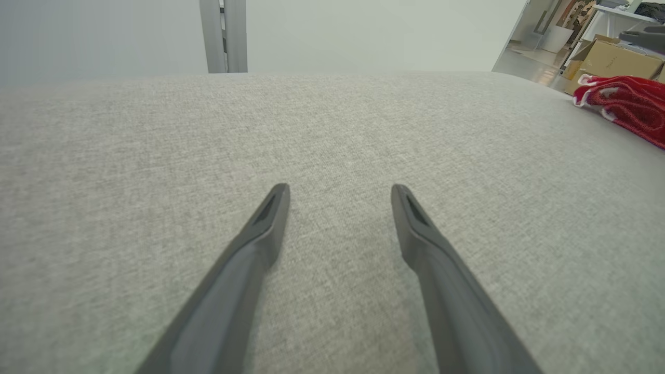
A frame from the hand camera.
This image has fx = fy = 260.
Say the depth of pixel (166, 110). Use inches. Looks like 5.5 inches.
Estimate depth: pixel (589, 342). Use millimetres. The depth is 83 millimetres.
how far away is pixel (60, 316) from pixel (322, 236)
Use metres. Just about 0.077 metres.
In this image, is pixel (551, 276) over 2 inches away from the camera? yes
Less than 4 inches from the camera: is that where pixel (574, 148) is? no
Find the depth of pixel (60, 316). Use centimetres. Looks like 6.1 centimetres.
